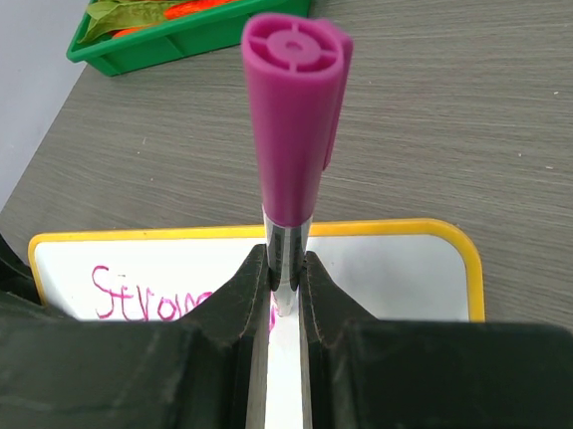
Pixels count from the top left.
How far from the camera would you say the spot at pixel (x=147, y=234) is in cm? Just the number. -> 22.7
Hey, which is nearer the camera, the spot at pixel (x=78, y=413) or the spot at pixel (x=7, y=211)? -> spot at pixel (x=78, y=413)
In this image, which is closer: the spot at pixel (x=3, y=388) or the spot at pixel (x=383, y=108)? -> spot at pixel (x=3, y=388)
